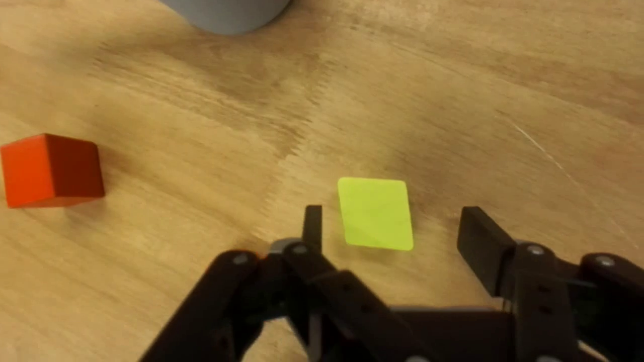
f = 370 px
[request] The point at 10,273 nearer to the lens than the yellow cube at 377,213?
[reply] Nope
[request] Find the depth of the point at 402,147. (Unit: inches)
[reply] 7.2
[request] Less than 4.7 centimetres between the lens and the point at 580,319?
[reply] Nope
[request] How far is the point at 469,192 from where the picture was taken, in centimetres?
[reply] 17.8
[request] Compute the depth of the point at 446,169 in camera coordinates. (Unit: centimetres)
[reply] 18.0
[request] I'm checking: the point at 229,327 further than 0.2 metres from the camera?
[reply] Nope
